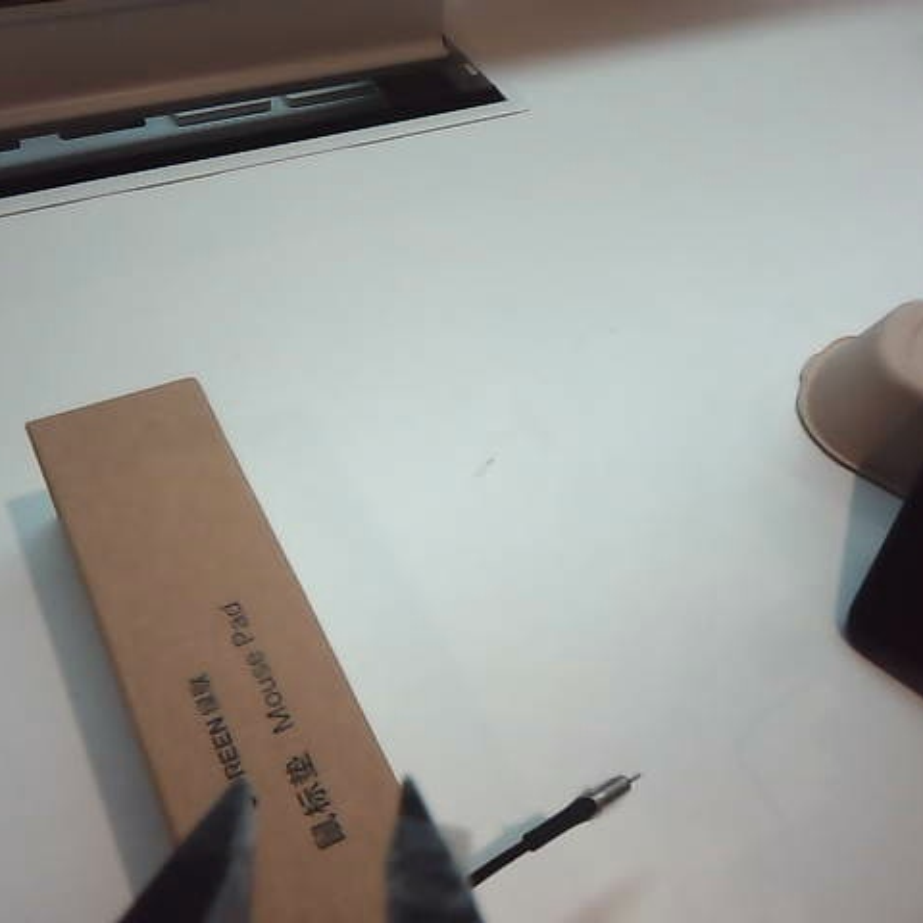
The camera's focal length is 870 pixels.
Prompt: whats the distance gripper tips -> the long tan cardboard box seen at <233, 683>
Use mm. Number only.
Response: 194

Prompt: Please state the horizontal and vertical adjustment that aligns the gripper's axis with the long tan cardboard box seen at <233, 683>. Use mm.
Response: left: 49, down: 118

